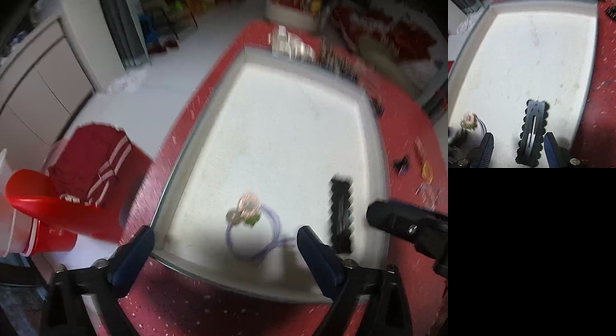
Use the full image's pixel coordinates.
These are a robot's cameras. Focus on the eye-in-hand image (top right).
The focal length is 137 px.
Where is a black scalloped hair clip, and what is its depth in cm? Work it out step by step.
Position in the image: (532, 132)
Edges: (526, 165), (539, 100)
Size in the image = sqrt((539 - 526)^2 + (165 - 100)^2) = 66 px
True size ≈ 8.1 cm
Distance from the camera = focal length * true size / size in the image = 137 * 8.1 / 66 = 16.8 cm
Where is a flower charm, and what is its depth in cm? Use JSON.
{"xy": [470, 122], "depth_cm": 20.2}
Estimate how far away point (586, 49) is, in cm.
16.1
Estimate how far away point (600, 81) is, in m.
0.15
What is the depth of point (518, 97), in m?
0.18
